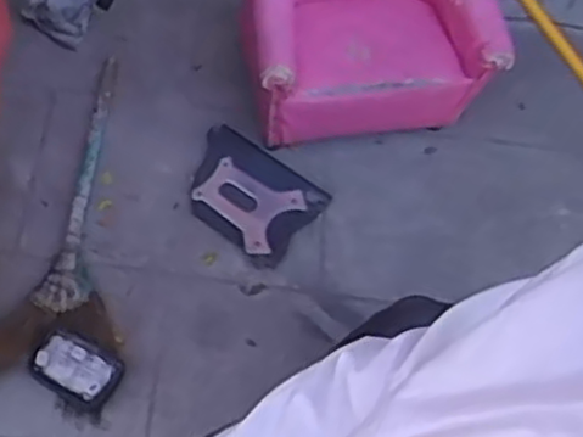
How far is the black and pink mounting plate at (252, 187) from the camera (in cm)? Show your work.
Opposite edges: (207, 132), (323, 211)
Actual span ≈ 28.6 cm
Apparent span = √((323 − 207)² + (211 − 132)²) = 140 px
Focal length ≈ 830 px
Depth = focal length × actual span ÷ apparent span = 830 × 28.6 ÷ 140 = 169.6 cm
